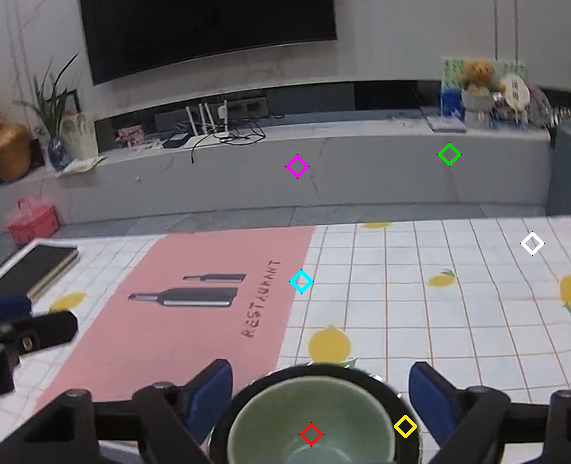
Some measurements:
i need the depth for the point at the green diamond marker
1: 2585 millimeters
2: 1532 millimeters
2
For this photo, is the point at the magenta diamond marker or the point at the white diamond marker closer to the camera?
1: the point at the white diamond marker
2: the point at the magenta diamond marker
1
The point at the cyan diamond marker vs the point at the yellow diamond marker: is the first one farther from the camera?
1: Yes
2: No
1
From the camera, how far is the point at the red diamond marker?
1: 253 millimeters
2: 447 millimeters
1
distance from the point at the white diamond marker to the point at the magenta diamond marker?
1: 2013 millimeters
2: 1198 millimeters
2
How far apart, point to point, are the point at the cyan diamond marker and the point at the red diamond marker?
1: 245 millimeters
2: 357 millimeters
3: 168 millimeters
2
